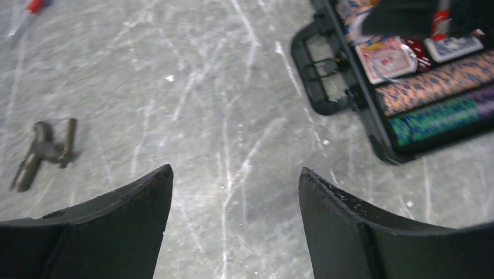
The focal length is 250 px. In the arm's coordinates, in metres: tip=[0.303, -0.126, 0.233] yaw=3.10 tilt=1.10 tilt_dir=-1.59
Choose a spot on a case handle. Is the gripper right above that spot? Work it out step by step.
Case handle: pixel (317, 72)
Going straight down, the gripper lands at: (248, 185)
Offset right in the picture ≈ 0.100 m
Offset up in the picture ≈ 0.161 m
Picture right, in the arm's axes = (cos(yaw), sin(yaw)) = (cos(3.10), sin(3.10)) = (-0.999, 0.042)
Picture up, in the arm's axes = (-sin(yaw), cos(yaw)) = (-0.042, -0.999)
Move = offset right × picture right + offset up × picture up = 0.100 × (-0.999, 0.042) + 0.161 × (-0.042, -0.999) = (-0.107, -0.157) m
Target = tip + move = (0.303, -0.126) + (-0.107, -0.157) = (0.196, -0.283) m
Distance to move = √((-0.107)² + (-0.157)²) = 0.190 m
Lined up (within 0.02 m)? 0.190 ≥ 0.02, so no
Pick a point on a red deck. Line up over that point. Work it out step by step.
Red deck: pixel (387, 58)
Going straight down, the gripper lands at: (248, 185)
Offset right in the picture ≈ 0.196 m
Offset up in the picture ≈ 0.177 m
Picture right, in the arm's axes = (cos(yaw), sin(yaw)) = (cos(3.10), sin(3.10)) = (-0.999, 0.042)
Picture up, in the arm's axes = (-sin(yaw), cos(yaw)) = (-0.042, -0.999)
Move = offset right × picture right + offset up × picture up = 0.196 × (-0.999, 0.042) + 0.177 × (-0.042, -0.999) = (-0.203, -0.169) m
Target = tip + move = (0.303, -0.126) + (-0.203, -0.169) = (0.100, -0.295) m
Distance to move = √((-0.203)² + (-0.169)²) = 0.264 m
Lined up before the move (within 0.02 m)? 0.264 ≥ 0.02, so no
